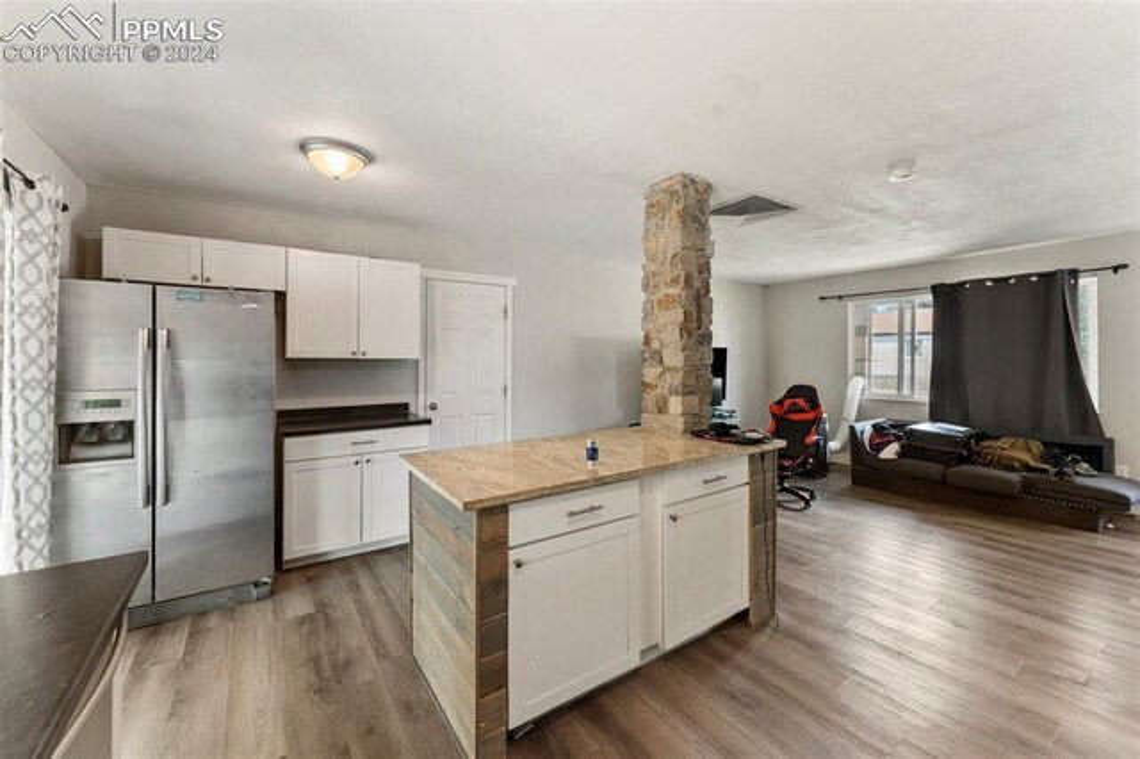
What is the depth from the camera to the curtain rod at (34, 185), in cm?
191.2
